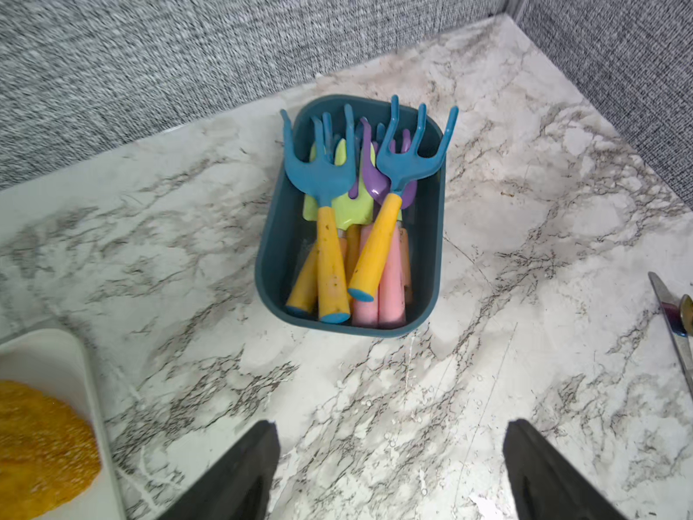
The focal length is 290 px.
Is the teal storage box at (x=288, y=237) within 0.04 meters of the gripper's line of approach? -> no
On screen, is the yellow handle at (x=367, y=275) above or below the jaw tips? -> above
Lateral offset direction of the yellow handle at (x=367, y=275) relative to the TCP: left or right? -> left
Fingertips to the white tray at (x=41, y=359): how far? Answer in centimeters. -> 34.6
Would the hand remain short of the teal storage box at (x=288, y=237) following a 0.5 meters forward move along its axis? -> no
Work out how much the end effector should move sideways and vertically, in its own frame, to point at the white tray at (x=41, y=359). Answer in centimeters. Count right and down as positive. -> [-30.5, 9.6]
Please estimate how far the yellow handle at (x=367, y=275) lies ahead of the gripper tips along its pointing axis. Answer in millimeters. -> 153
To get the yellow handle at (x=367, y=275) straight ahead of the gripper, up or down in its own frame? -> down
